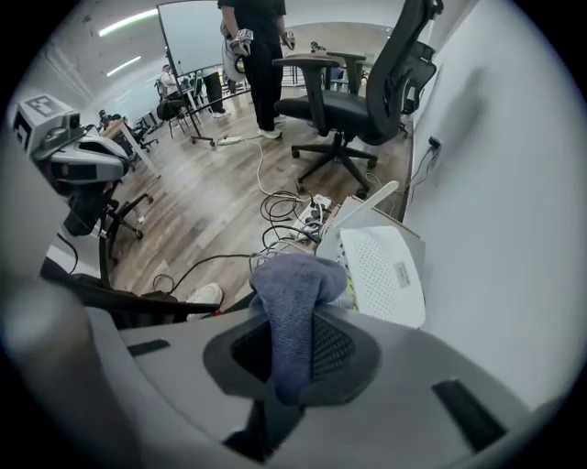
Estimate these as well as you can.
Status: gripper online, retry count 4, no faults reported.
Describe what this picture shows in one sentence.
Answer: A wide-angle view of an office with a wood-look floor, where a grey-blue cloth is at the gripper in front, with a white router, tangled cables, a black office chair and people standing further back.
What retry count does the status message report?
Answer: 4
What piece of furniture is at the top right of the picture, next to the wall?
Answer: A black office chair
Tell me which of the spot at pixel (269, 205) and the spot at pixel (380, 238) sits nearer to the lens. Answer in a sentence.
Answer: Between the spot at pixel (269, 205) and the spot at pixel (380, 238), the one more in the foreground is the spot at pixel (380, 238).
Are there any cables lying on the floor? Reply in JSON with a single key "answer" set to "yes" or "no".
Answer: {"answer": "yes"}
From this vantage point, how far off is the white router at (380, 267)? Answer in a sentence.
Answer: The camera is separated from the white router at (380, 267) by 186 mm.
